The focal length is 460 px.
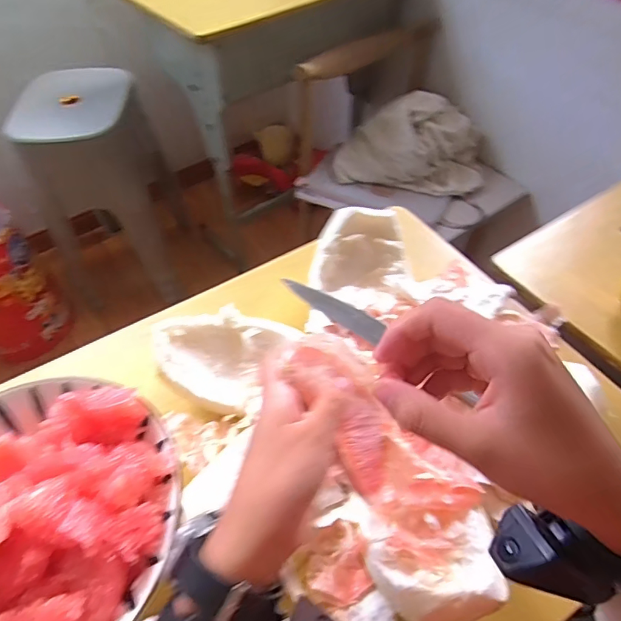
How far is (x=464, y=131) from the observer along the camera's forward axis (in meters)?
1.08

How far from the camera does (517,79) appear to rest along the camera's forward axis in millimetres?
1311

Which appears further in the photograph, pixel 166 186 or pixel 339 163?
pixel 166 186

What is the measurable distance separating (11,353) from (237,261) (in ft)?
2.25

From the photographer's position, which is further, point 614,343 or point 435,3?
point 435,3

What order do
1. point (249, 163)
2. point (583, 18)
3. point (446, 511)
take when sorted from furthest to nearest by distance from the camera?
point (249, 163) → point (583, 18) → point (446, 511)

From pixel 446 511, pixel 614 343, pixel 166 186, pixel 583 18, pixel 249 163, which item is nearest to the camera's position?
pixel 446 511

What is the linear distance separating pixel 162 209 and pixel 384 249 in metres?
1.21

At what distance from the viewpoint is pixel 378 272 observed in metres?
0.45

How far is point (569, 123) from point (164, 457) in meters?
1.29

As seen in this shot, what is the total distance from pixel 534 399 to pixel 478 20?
1.51 metres

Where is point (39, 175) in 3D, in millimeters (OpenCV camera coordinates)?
(-657, -326, 1124)

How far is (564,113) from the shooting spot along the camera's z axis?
1179 millimetres

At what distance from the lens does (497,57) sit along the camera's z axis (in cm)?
135.1

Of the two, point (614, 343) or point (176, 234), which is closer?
point (614, 343)

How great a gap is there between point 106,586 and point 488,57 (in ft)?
5.14

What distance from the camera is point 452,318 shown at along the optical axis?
0.21 metres

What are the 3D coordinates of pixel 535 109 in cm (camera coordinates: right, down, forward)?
(62.0, -55.5, 128.6)

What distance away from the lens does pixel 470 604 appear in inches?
10.10

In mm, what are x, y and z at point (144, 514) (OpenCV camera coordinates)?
(-106, 130, 295)

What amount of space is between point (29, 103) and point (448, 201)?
990mm

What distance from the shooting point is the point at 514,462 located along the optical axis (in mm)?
195

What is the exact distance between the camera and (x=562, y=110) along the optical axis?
1.19 meters
